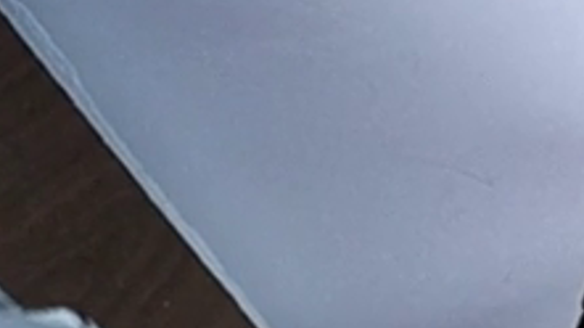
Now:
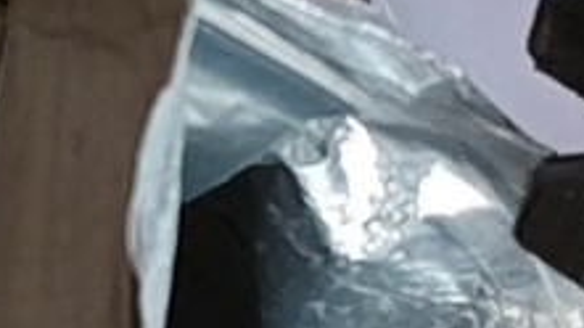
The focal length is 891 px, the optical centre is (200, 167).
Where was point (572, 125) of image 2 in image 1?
[369, 280]
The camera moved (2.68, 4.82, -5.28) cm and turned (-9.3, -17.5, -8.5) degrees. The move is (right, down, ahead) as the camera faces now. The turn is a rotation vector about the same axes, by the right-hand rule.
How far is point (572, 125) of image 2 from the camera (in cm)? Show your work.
Same point in image 1: (369, 280)
Lens distortion: too large to triangulate
Estimated depth ≈ 67.3 cm
